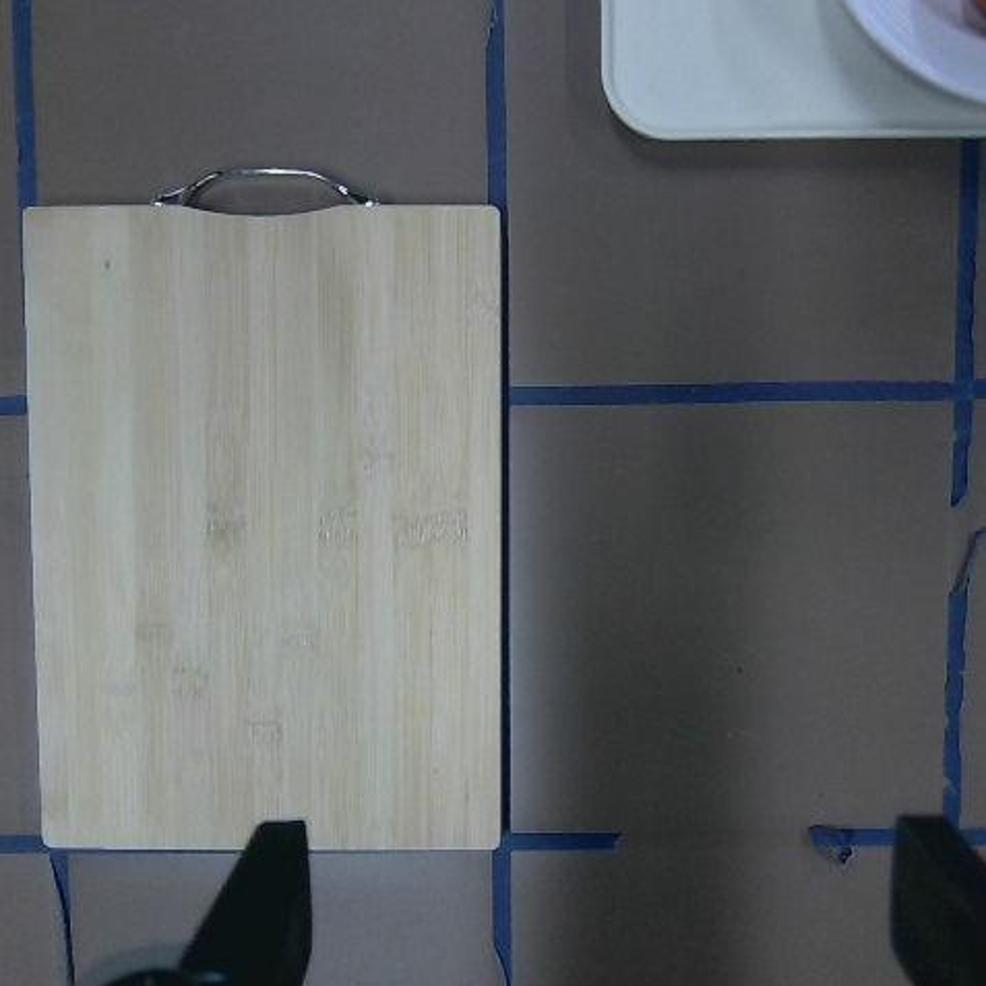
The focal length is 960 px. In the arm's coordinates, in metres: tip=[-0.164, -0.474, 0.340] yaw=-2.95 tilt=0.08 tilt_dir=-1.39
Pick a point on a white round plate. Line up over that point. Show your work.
White round plate: pixel (941, 40)
Spot straight below the gripper: (547, 590)
Gap right in the picture: about 0.189 m
Gap up in the picture: about 0.263 m
Picture right, in the arm's axes = (cos(yaw), sin(yaw)) = (cos(-2.95), sin(-2.95)) = (-0.982, -0.190)
Picture up, in the arm's axes = (-sin(yaw), cos(yaw)) = (0.190, -0.982)
Move = gap right * picture right + gap up * picture up = 0.189 * (-0.982, -0.190) + 0.263 * (0.190, -0.982) = (-0.136, -0.294) m
New position = tip + move = (-0.164, -0.474) + (-0.136, -0.294) = (-0.300, -0.768) m
Distance to move = sqrt((-0.136)^2 + (-0.294)^2) = 0.324 m
Lined up to begin with (within 0.02 m)? 0.324 >= 0.02, so no
